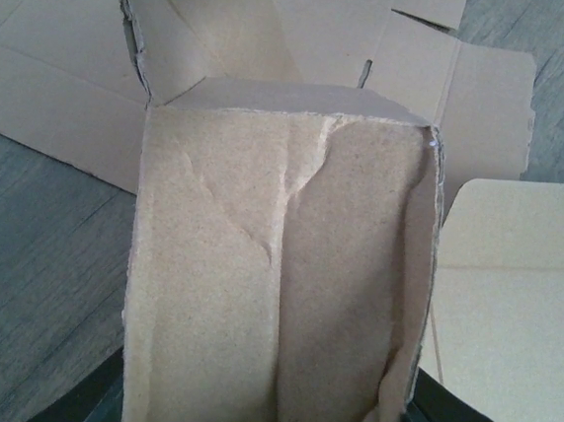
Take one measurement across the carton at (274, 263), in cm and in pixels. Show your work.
True size: about 5.2 cm
Opposite edges: (131, 253), (431, 276)
Apparent size = sqrt((431 - 131)^2 + (276 - 253)^2) = 301 px
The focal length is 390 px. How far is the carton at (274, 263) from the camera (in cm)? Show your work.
Depth = focal length * true size / apparent size = 390 * 5.2 / 301 = 6.7 cm
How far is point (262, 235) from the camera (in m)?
0.07
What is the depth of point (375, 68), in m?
0.30
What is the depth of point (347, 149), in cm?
6.9
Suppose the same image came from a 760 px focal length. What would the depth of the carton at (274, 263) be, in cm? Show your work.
Depth = focal length * true size / apparent size = 760 * 5.2 / 301 = 13.1 cm
